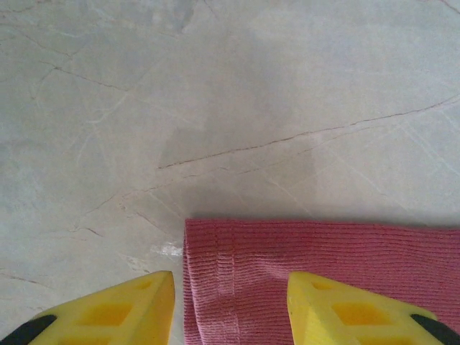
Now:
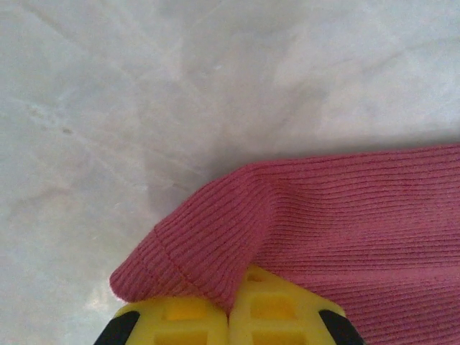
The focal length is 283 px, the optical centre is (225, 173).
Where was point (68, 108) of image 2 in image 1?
[151, 259]
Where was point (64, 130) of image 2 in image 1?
[145, 270]
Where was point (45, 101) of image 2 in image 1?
[138, 256]
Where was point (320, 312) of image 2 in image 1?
on the gripper
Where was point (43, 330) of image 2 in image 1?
out of view
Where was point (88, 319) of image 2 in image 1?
out of view
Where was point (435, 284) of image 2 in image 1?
out of view
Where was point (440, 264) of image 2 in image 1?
out of view
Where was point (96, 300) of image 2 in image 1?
out of view
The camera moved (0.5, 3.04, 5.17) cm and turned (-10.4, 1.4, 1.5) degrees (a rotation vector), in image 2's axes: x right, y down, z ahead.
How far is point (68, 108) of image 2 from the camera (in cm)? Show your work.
Match in image 1: (151, 259)
Lens distortion: small
With the camera's turn undone = (151, 259) rotated by (10.4, -1.4, -1.5) degrees = (148, 208)
Parallax in y = 208 - 108 = 100 px
Pixels from centre = 208 - 173 = 35 px
Depth = (focal length × move down - pixels from centre × move ahead) / parallax = (283 × 3.04 - 35 × 5.17) / 100 = (860.32 - 180.95) / 100 = 679.37 / 100 = 6.8 cm
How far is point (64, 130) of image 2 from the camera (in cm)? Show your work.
Match in image 1: (145, 270)
Lens distortion: small
With the camera's turn undone = (145, 270) rotated by (10.4, -1.4, -1.5) degrees = (143, 218)
Parallax in y = 218 - 130 = 88 px
Pixels from centre = 218 - 173 = 45 px
Depth = (focal length × move down - pixels from centre × move ahead) / parallax = (283 × 3.04 - 45 × 5.17) / 88 = (860.32 - 232.65) / 88 = 627.67 / 88 = 7.1 cm
